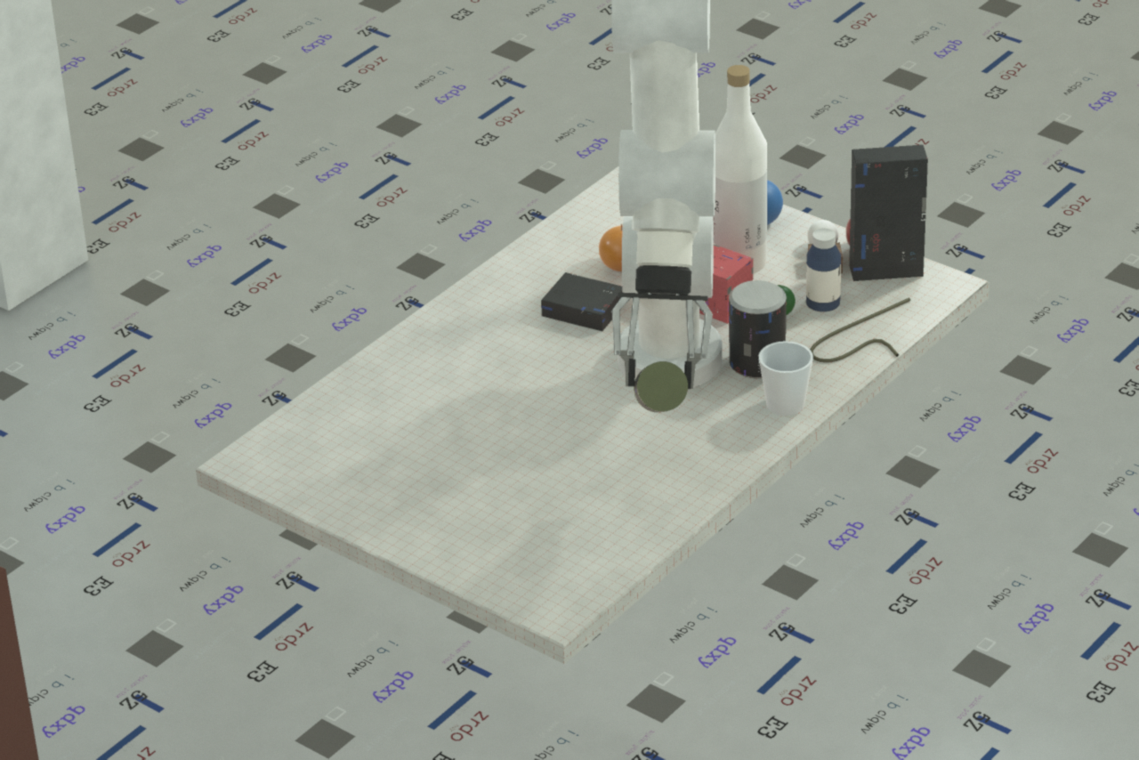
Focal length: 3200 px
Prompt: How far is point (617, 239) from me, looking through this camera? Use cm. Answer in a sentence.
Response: Its depth is about 435 centimetres.

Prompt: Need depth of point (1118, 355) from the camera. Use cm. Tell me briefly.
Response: Depth: 544 centimetres.

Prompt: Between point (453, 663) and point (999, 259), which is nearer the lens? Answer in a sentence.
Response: That's point (453, 663).

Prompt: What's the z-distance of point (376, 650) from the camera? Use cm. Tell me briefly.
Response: Around 487 centimetres.

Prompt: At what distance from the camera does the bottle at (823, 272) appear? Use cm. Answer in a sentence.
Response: I'd say 425 centimetres.

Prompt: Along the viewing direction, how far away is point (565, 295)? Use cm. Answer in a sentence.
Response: It's roughly 429 centimetres from the lens.

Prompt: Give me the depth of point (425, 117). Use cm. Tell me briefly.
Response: Looks like 615 centimetres.

